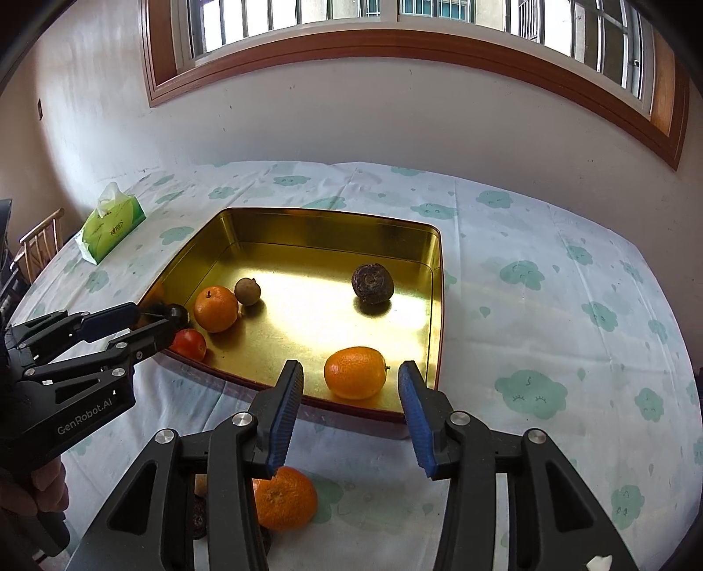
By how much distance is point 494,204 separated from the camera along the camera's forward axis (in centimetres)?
36.7

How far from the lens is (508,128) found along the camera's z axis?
40.4 centimetres

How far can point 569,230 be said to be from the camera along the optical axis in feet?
1.080

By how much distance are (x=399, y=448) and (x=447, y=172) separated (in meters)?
0.557

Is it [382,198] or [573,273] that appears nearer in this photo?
[573,273]

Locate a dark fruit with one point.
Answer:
[200,518]

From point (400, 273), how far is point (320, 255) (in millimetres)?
86

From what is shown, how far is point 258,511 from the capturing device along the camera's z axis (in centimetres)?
10.5

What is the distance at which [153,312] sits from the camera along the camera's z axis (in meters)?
0.191

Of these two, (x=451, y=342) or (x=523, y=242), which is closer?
(x=451, y=342)

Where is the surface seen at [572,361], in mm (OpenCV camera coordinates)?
(209, 60, 185)

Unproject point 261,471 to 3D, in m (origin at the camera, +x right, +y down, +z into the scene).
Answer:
(-0.025, 0.049, 0.061)

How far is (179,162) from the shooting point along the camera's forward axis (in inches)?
28.01

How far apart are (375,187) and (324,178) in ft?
0.298

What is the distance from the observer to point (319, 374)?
0.195 m

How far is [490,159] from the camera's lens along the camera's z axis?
1.531ft

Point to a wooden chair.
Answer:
[40,246]

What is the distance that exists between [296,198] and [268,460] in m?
0.375
